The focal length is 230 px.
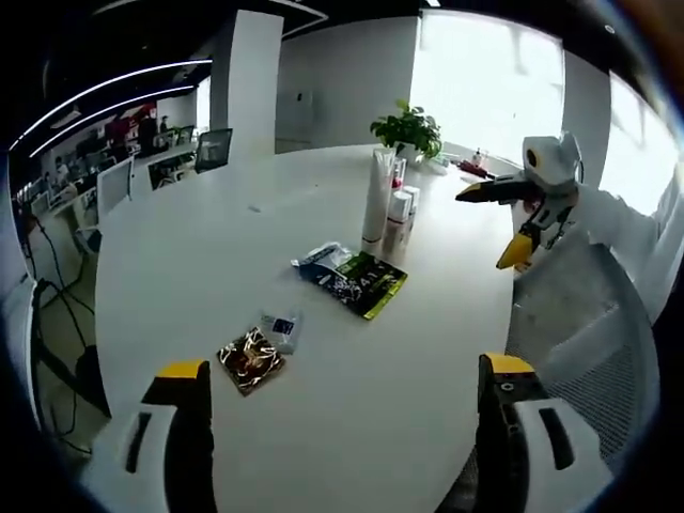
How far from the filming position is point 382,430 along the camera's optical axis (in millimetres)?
168

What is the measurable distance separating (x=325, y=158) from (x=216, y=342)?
3.366ft

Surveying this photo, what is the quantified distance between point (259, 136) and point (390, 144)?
2.308 meters

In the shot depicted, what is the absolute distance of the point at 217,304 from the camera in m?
0.277

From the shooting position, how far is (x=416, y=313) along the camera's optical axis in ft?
0.969

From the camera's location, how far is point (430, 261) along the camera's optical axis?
15.71 inches

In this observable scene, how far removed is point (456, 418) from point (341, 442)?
0.404 ft

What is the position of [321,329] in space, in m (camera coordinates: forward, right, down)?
(0.265, -0.031, 0.090)

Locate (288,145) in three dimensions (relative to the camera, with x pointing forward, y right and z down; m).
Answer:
(3.324, -0.960, -1.825)

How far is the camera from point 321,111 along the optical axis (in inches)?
109.63

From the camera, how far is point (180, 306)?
26.0cm

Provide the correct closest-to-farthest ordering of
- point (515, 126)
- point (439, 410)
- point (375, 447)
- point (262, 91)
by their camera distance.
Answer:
point (375, 447), point (439, 410), point (515, 126), point (262, 91)

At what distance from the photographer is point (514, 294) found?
342mm

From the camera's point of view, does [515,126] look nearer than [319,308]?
No

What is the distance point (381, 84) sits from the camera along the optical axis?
219.1 cm

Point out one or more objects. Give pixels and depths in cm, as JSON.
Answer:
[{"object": "tall white tube", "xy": [376, 196], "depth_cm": 33.0}, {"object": "gold-brown sachet", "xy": [251, 360], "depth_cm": 21.7}, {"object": "white table", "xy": [192, 246], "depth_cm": 38.1}, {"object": "potted plant", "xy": [408, 128], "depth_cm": 95.7}, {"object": "red collar", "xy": [400, 210], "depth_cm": 32.9}]

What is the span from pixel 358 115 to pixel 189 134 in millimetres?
2763

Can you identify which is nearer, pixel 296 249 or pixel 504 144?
pixel 296 249
